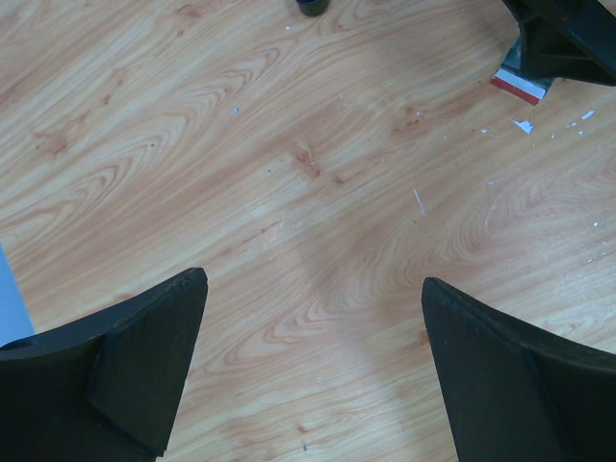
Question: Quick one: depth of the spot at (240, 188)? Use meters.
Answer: about 0.327 m

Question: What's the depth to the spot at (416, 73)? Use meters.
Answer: about 0.295 m

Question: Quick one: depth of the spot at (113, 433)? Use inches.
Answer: about 3.3 in

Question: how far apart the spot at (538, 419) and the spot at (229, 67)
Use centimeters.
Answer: about 33.9 cm

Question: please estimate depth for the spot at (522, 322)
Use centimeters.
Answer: about 9.7 cm

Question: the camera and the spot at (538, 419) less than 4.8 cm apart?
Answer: nope

